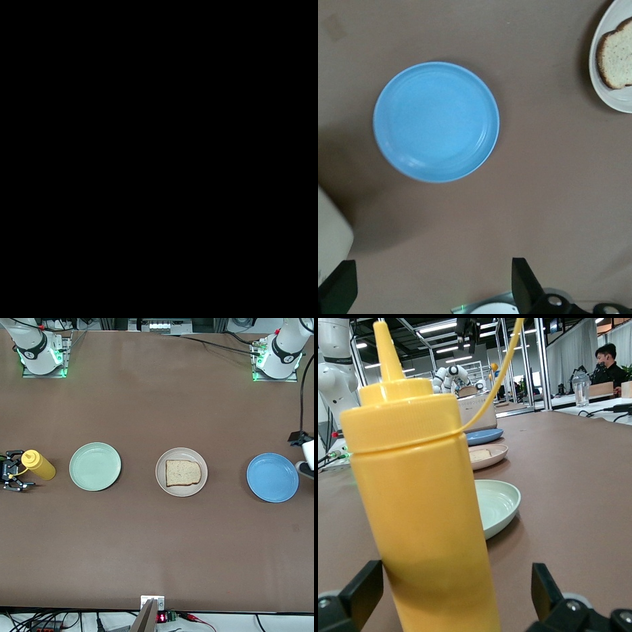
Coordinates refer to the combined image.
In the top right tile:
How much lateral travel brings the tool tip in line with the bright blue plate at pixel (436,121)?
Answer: 0.7 inches to the left or so.
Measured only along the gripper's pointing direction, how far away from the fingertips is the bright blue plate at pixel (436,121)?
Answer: Looks like 11.0 inches.
